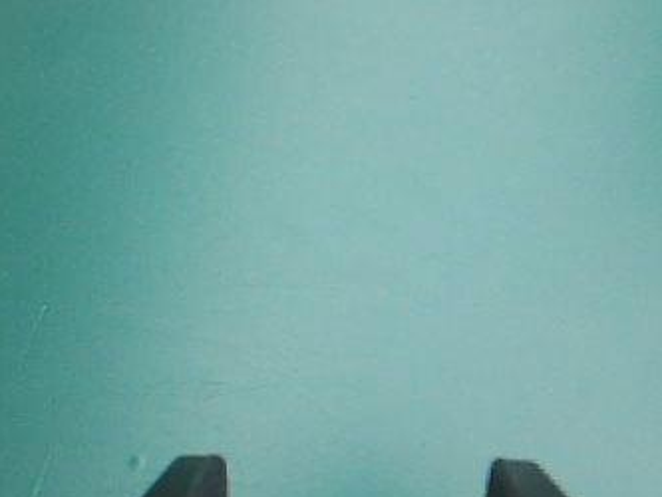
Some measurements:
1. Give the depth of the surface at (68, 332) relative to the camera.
36 centimetres.
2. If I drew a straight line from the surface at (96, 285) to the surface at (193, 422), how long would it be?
6 centimetres.
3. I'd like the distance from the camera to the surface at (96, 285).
37 centimetres.
